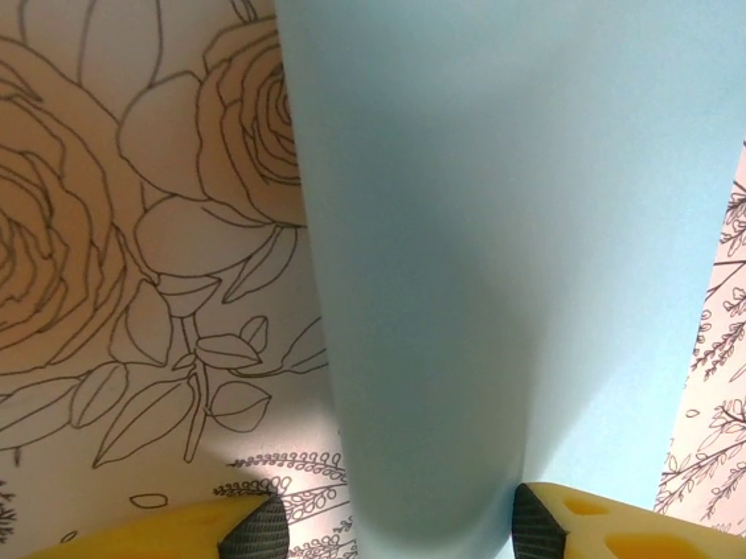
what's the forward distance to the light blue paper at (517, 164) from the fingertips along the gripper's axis I'd say 0.012 m.
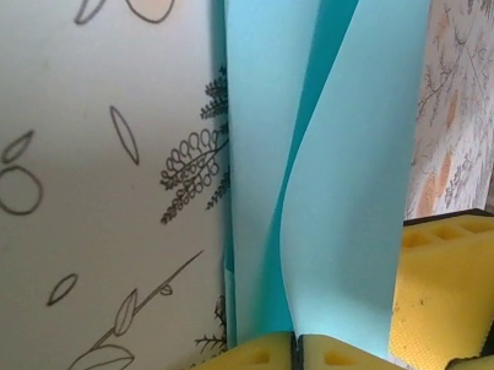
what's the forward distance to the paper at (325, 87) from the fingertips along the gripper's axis I'd say 0.019 m.
